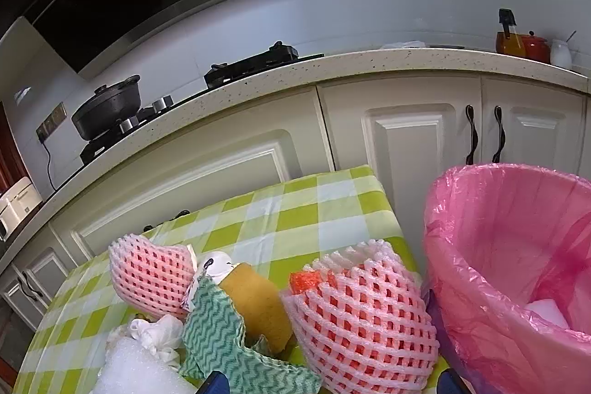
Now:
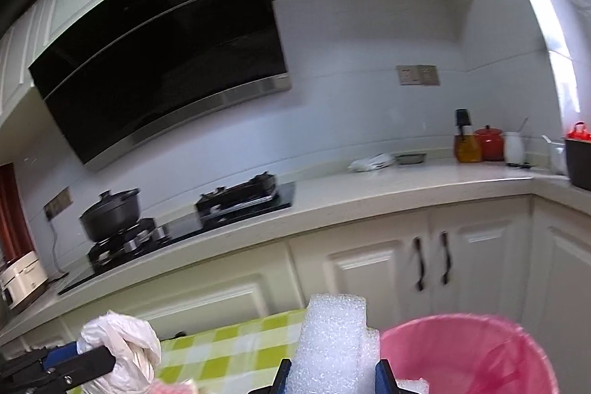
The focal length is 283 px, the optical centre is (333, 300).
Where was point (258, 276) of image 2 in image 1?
[280, 133]
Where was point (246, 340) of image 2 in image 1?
[263, 205]
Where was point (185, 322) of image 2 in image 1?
[189, 198]
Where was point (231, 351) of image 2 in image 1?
[244, 217]
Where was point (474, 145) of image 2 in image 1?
[519, 44]
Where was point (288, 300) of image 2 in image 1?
[317, 164]
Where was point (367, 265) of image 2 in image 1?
[411, 127]
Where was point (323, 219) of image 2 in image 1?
[364, 65]
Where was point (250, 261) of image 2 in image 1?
[272, 115]
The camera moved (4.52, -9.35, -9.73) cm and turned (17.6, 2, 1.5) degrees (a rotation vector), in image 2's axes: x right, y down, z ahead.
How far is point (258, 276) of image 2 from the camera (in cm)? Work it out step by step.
Same point in image 1: (280, 133)
Lens distortion: too large to triangulate
Depth by eye ≈ 57.7 cm
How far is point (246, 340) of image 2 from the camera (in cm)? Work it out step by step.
Same point in image 1: (263, 205)
Lens distortion: too large to triangulate
Depth by eye ≈ 53.6 cm
